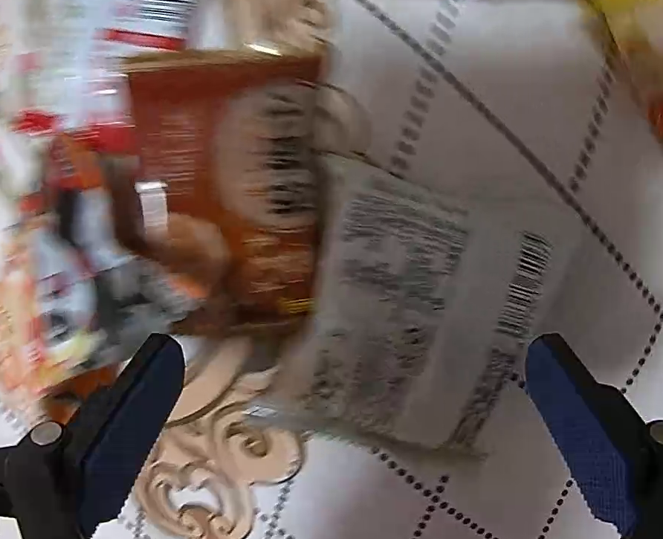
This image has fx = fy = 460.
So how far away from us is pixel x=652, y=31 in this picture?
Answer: 4.4 in
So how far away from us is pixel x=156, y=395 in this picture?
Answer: 3.7 in
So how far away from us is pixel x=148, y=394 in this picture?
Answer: 3.5 in
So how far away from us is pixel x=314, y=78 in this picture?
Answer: 5.0 in
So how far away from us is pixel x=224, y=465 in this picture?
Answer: 6.5 in
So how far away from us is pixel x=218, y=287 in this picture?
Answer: 5.6 in
